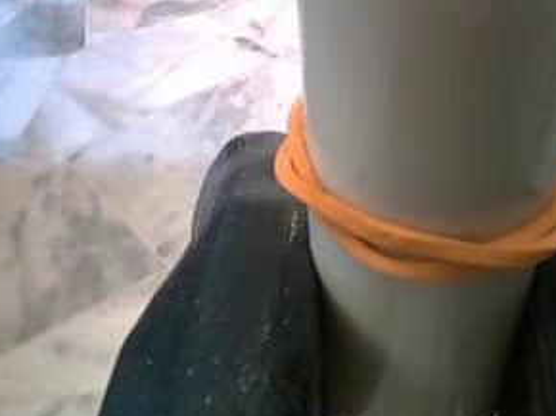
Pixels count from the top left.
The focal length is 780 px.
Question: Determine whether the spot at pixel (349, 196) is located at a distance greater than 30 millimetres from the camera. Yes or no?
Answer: yes

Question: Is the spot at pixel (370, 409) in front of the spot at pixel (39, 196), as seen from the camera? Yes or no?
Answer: yes

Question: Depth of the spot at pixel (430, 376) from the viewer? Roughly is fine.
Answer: 74 millimetres

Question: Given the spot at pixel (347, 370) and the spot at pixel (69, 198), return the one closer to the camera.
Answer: the spot at pixel (347, 370)

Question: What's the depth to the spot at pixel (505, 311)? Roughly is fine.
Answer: 69 millimetres

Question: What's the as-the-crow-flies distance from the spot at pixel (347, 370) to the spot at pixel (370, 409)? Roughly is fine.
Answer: 7 millimetres

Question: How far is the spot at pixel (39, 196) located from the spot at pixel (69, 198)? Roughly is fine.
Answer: 54 millimetres

